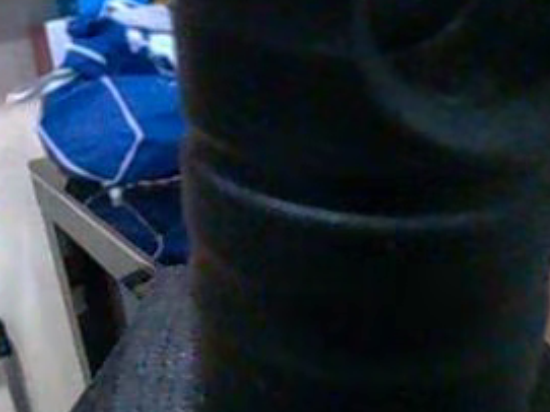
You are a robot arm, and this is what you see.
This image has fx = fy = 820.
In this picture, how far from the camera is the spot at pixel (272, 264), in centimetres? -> 5.6
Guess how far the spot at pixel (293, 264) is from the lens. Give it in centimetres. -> 5.6
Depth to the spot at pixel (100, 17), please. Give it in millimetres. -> 1212
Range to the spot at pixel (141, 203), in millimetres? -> 1010
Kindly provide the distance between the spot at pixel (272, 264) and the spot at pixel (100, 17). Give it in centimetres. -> 121.8
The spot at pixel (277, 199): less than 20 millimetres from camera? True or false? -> false
